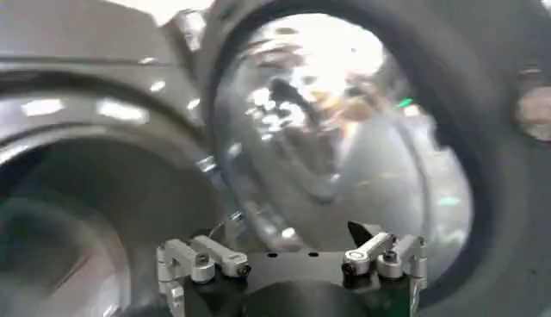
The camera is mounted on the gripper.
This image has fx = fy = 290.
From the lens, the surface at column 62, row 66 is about 413 millimetres away.
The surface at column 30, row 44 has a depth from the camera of 390 millimetres.
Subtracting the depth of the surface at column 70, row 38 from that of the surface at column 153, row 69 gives 115 millimetres.
